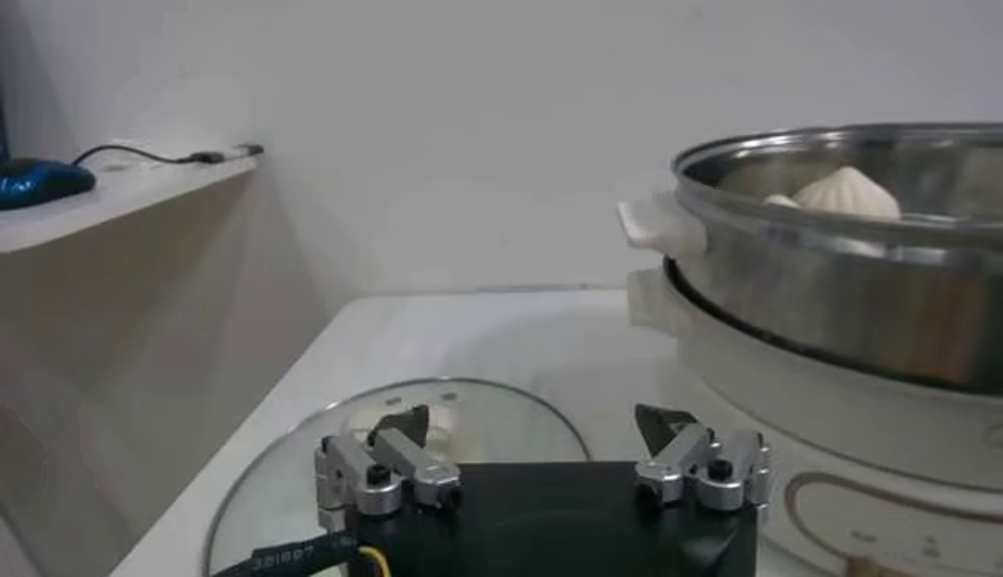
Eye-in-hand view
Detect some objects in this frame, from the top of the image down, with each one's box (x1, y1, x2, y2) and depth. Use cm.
stainless steel steamer pot: [619, 124, 1003, 395]; 21.3 cm
blue computer mouse: [0, 158, 96, 210]; 44.4 cm
glass pot lid: [204, 378, 591, 575]; 38.6 cm

